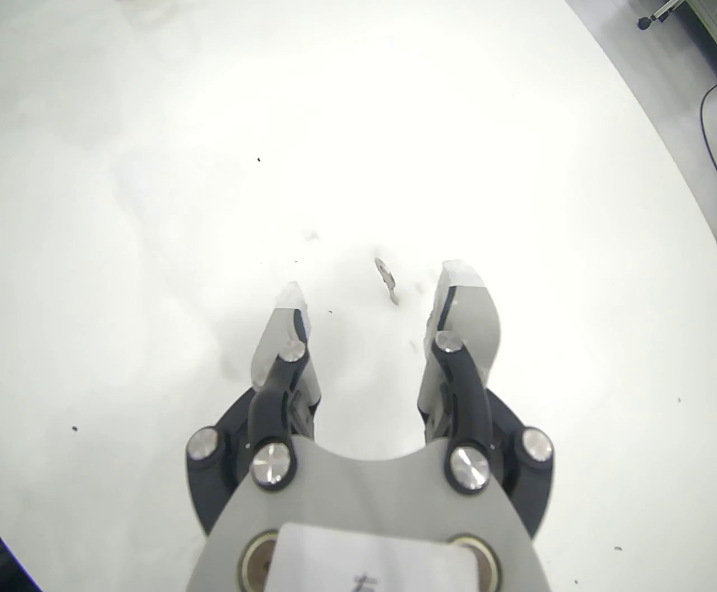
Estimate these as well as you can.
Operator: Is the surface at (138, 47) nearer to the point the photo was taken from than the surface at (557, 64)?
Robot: yep
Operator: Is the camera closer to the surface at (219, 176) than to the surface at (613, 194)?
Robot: yep
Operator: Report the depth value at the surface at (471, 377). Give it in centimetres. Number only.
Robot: 7.6
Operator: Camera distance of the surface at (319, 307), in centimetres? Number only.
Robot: 15.4
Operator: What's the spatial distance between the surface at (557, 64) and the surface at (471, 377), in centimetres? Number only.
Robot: 27.3
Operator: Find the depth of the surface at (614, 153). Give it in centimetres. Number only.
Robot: 20.4
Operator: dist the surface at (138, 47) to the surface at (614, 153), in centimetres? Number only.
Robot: 35.6
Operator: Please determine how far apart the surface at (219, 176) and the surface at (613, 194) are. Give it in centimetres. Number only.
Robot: 28.1
